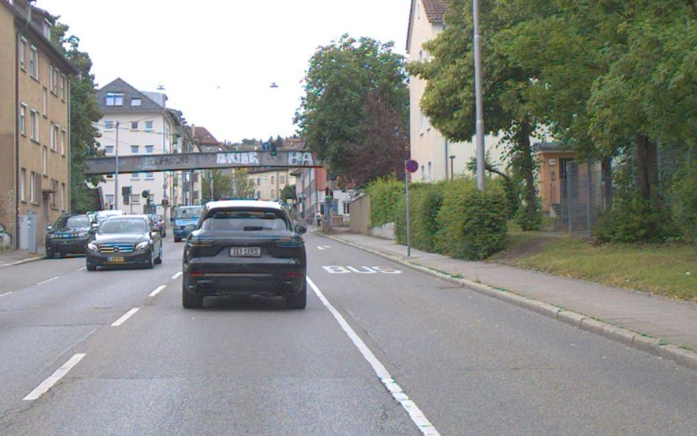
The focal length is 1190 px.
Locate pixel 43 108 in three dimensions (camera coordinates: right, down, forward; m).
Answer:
(-14.98, -5.15, 57.66)

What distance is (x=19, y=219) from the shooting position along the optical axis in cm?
5139

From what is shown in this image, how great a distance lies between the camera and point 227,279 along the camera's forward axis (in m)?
17.6

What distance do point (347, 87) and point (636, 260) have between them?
170 feet

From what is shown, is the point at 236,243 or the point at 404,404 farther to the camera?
the point at 236,243

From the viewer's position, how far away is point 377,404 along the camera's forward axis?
957 cm

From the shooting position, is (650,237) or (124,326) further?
(650,237)

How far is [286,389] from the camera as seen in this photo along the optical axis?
10.4 metres

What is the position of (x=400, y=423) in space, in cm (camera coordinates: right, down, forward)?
(38, 145, 885)

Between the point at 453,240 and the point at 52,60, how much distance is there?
1269 inches

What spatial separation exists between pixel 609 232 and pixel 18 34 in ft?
100

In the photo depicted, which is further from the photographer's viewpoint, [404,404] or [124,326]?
[124,326]

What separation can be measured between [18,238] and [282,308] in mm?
35189

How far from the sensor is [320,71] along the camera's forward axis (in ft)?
249

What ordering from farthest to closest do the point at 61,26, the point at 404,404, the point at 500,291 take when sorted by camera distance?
the point at 61,26
the point at 500,291
the point at 404,404

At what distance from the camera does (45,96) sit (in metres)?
59.2

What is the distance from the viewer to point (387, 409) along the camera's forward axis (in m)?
9.42

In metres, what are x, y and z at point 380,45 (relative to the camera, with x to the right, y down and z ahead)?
(2.05, -10.74, 77.81)

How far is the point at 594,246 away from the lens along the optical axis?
3085cm

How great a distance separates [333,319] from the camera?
55.8 feet

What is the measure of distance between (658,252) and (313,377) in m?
16.3

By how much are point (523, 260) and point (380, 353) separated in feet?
56.5

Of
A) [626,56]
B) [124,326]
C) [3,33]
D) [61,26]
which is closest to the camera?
[124,326]
